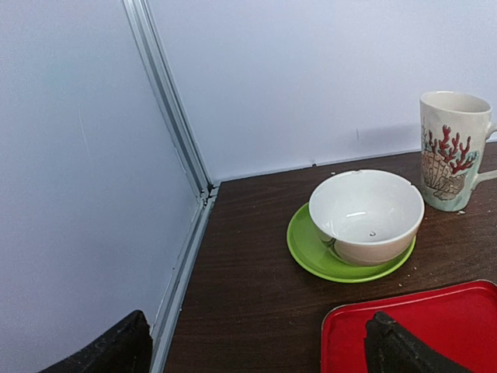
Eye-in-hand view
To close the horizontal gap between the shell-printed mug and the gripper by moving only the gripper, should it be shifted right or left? Right.
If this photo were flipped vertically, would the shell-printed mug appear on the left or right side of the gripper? Right.
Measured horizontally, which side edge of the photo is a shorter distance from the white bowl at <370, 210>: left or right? Right.
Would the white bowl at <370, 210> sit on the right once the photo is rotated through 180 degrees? No.
